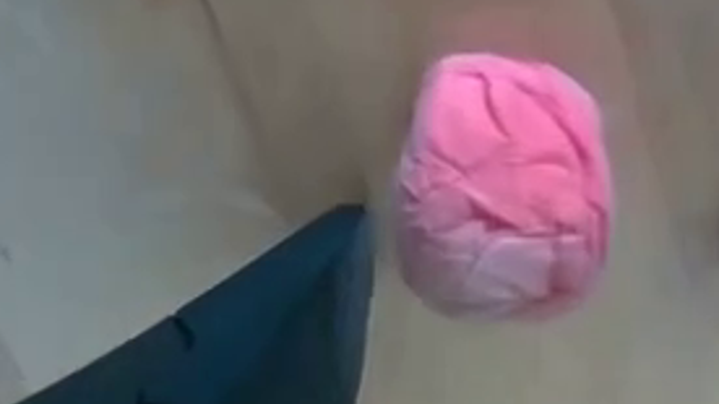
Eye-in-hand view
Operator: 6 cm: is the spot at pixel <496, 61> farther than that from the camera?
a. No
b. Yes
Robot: b
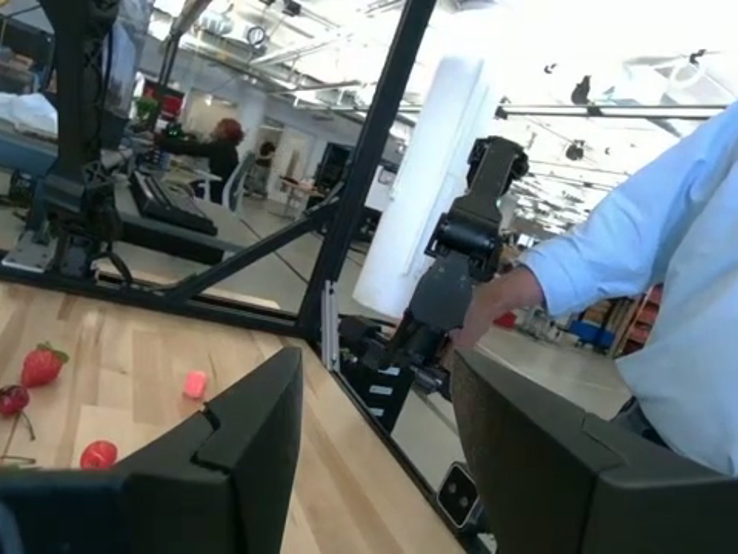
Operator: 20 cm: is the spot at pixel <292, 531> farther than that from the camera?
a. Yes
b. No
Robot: a
